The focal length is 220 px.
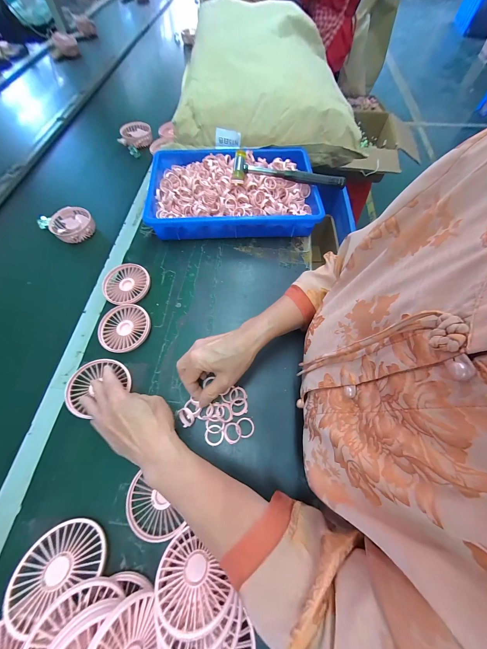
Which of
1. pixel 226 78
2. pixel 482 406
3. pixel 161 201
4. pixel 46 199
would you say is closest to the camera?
pixel 482 406

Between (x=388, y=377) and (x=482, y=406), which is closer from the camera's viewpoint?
(x=482, y=406)

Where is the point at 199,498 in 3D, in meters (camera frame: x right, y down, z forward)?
(-0.044, 0.173, 0.220)

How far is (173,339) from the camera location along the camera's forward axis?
39.3 centimetres

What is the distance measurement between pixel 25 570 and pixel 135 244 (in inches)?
19.82

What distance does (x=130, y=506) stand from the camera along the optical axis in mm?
288

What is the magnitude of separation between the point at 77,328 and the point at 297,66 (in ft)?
2.598

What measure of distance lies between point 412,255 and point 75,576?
474 millimetres

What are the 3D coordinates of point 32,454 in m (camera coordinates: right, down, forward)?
(-0.305, 0.186, 0.318)

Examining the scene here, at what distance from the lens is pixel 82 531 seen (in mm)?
270

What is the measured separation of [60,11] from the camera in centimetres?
107.4

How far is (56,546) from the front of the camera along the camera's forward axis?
0.258 m

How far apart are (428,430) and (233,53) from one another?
80.8 centimetres

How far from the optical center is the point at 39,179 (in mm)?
798

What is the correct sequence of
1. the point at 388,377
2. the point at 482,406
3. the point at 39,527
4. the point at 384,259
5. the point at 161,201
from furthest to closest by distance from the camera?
the point at 161,201 → the point at 39,527 → the point at 384,259 → the point at 388,377 → the point at 482,406

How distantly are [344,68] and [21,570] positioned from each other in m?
2.061

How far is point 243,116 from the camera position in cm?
50.4

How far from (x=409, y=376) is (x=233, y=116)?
25.07 inches

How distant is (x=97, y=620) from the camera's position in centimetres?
21.4

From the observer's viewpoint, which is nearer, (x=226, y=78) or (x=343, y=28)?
(x=226, y=78)

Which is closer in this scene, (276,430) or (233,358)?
(233,358)

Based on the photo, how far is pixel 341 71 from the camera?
118.5 centimetres

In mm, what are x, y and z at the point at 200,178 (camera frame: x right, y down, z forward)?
(-95, -319, 477)
